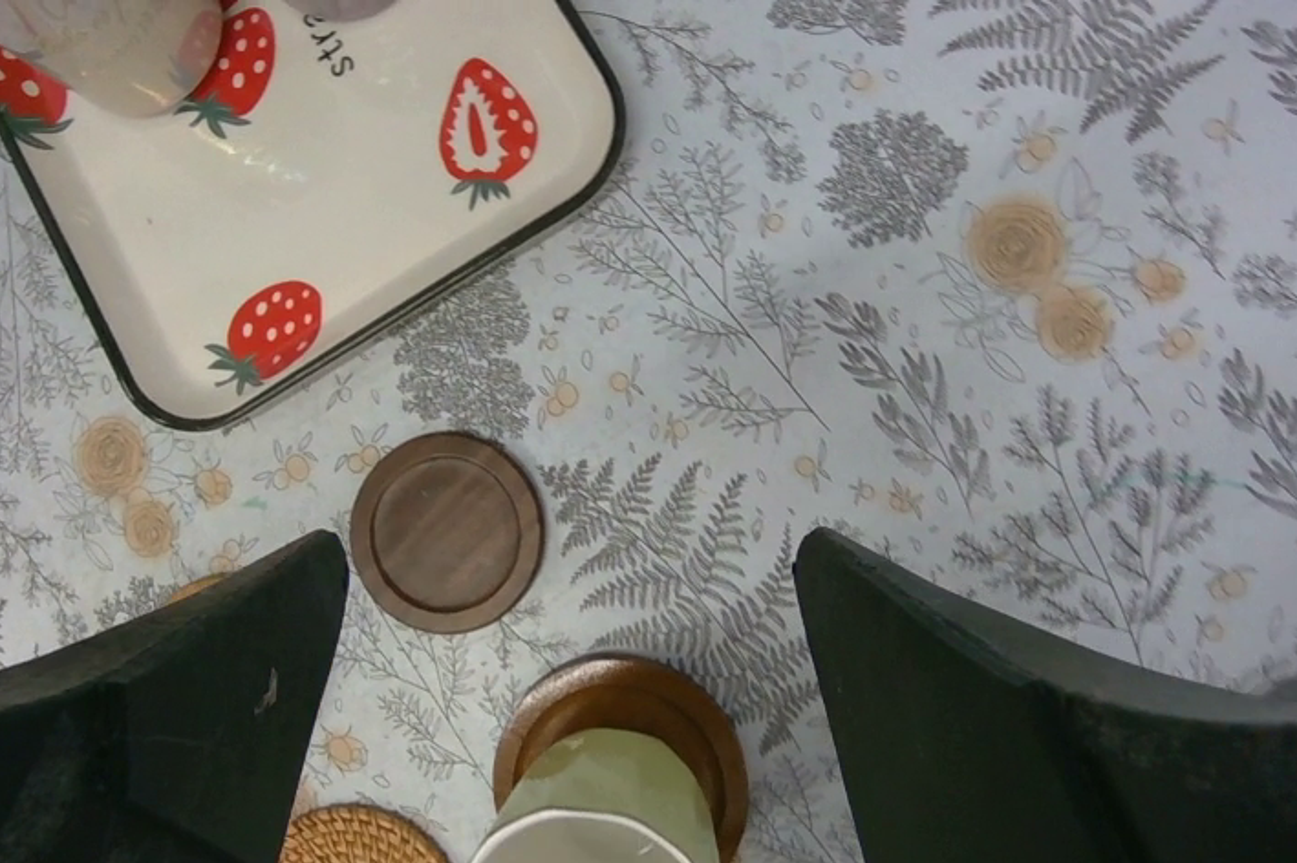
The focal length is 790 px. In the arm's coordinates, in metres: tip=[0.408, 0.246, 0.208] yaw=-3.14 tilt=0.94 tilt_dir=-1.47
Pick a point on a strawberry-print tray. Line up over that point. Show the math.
Strawberry-print tray: pixel (381, 145)
Going straight down, the gripper lands at: (640, 517)
Error right in the image ≈ -0.118 m
Error up in the image ≈ 0.174 m
Image right, in the arm's axes = (cos(yaw), sin(yaw)) = (cos(-3.14), sin(-3.14)) = (-1.000, -0.002)
Image up, in the arm's axes = (-sin(yaw), cos(yaw)) = (0.002, -1.000)
Move = error right × image right + error up × image up = -0.118 × (-1.000, -0.002) + 0.174 × (0.002, -1.000) = (0.118, -0.174) m
Goal = tip + move = (0.408, 0.246) + (0.118, -0.174) = (0.526, 0.072) m
Distance to move = √(0.118² + (-0.174)²) = 0.210 m
Lined up already (within 0.02 m)? 0.210 ≥ 0.02, so no
